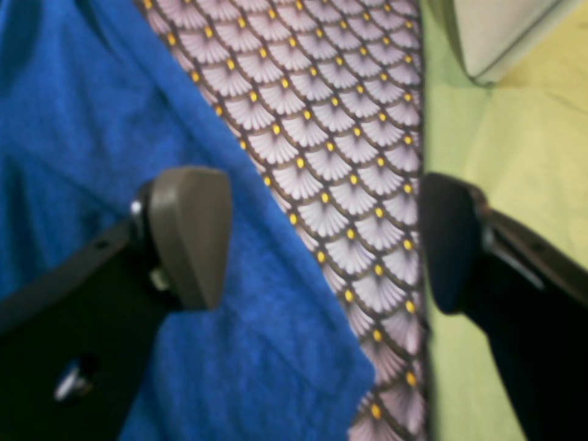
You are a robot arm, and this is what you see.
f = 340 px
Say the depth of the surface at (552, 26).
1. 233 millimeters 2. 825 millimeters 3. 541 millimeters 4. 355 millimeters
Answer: 1
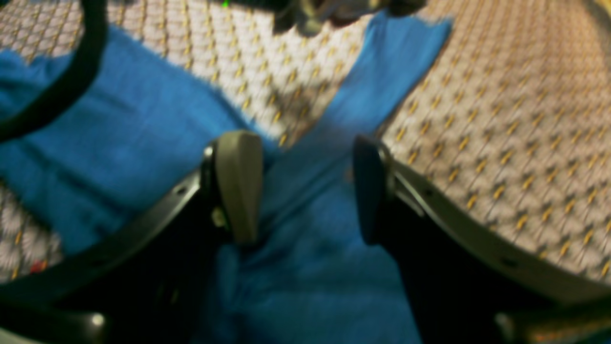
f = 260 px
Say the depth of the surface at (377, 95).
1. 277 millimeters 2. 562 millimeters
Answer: 1
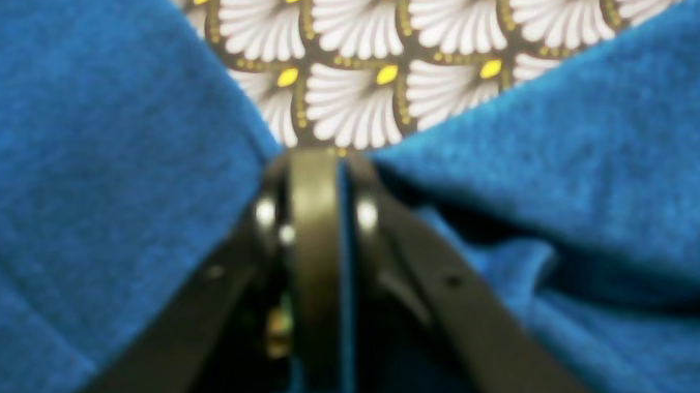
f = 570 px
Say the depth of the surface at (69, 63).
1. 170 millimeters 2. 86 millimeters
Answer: 1
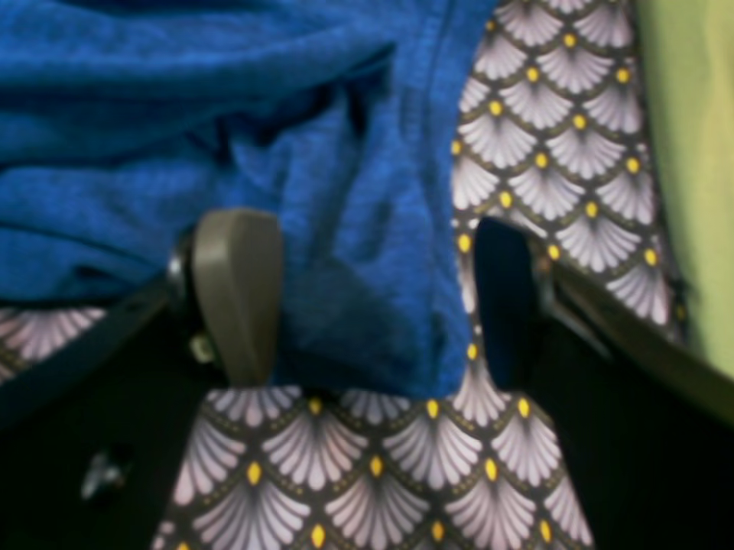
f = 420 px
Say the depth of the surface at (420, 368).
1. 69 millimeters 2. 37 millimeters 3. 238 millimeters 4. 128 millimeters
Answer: 4
